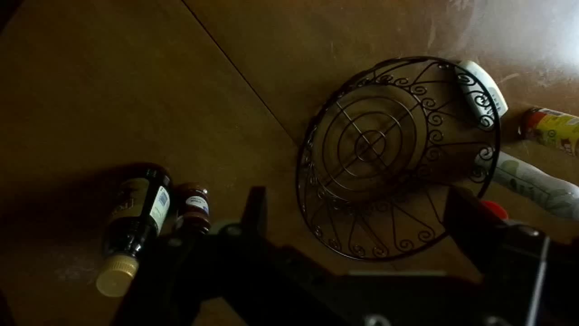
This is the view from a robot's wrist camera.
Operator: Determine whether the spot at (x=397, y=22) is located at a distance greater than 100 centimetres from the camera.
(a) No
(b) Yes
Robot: a
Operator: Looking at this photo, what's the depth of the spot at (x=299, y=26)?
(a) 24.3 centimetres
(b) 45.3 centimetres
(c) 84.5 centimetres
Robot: b
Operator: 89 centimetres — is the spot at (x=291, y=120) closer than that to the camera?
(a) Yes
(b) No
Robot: a
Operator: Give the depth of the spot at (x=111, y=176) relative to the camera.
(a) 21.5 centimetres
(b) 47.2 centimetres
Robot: b
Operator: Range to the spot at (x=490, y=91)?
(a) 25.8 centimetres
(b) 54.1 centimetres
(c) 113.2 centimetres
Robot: b
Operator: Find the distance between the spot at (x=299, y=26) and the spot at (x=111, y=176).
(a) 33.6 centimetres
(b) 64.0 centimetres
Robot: a
